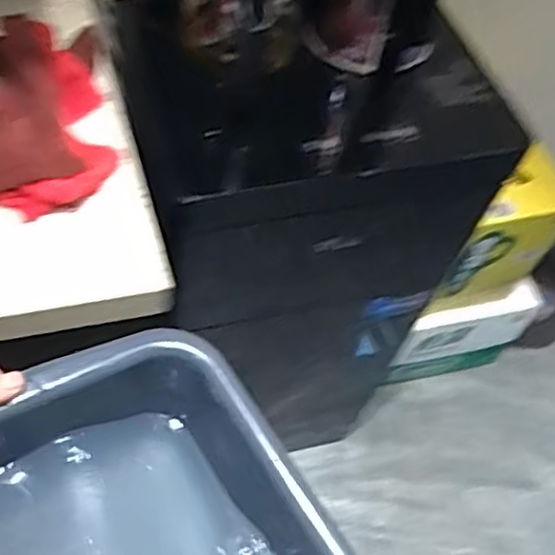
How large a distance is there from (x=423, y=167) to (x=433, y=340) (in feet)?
2.335

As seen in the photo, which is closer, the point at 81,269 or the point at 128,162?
the point at 81,269

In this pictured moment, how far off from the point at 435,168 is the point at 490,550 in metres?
0.909

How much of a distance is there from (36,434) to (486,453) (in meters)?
1.197

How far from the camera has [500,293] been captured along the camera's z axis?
140.5cm

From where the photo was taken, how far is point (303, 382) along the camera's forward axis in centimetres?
146.0

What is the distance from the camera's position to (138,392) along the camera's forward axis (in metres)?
0.534

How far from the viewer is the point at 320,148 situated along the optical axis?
0.772 meters

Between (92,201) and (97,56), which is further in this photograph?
(97,56)

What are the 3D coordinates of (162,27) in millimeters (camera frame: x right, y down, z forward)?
(-148, -308, 876)

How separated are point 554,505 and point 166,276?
1.132 meters

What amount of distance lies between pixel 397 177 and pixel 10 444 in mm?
499

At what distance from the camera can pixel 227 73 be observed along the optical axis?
2.748 ft

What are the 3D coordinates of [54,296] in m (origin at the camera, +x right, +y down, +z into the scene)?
(-0.211, 0.018, 0.619)

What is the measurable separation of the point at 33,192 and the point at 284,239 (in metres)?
0.292

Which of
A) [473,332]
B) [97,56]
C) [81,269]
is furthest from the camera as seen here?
[473,332]

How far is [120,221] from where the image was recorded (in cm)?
68.2

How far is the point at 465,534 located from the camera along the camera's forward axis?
1.366 meters

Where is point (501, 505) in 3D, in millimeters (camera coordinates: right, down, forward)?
(455, 471, 1410)

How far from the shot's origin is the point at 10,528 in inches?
20.10

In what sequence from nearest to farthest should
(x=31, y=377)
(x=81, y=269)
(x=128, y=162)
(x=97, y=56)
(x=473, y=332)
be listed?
(x=31, y=377) < (x=81, y=269) < (x=128, y=162) < (x=97, y=56) < (x=473, y=332)

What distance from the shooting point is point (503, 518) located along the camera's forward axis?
4.572 feet

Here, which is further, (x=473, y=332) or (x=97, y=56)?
(x=473, y=332)
